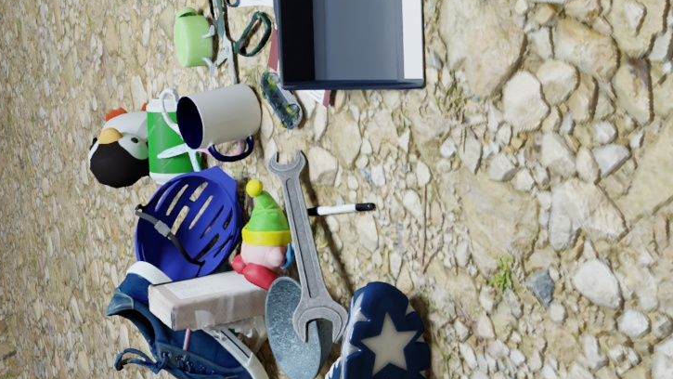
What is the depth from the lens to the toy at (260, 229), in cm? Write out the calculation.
Opposite edges: (261, 181), (243, 276)
Physical span across the line of sight ≈ 13.1 cm
Span in pixels = √((261 - 243)² + (276 - 181)²) = 97 px
Focal length ≈ 850 px
Distance from the camera = focal length × physical span / span in pixels = 850 × 13.1 / 97 = 114.8 cm
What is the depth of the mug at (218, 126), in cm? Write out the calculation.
Opposite edges: (176, 121), (261, 121)
Physical span across the line of sight ≈ 12.3 cm
Span in pixels = 261 - 176 = 85 px
Distance from the camera = focal length × physical span / span in pixels = 850 × 12.3 / 85 = 123.0 cm
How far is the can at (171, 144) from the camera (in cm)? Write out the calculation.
Opposite edges: (165, 88), (194, 171)
Physical span across the line of sight ≈ 14.4 cm
Span in pixels = √((194 - 165)² + (171 - 88)²) = 88 px
Distance from the camera = focal length × physical span / span in pixels = 850 × 14.4 / 88 = 139.1 cm
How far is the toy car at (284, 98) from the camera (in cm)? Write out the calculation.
Opposite edges: (263, 72), (298, 125)
Physical span across the line of sight ≈ 8.5 cm
Span in pixels = √((298 - 263)² + (125 - 72)²) = 64 px
Distance from the camera = focal length × physical span / span in pixels = 850 × 8.5 / 64 = 112.9 cm
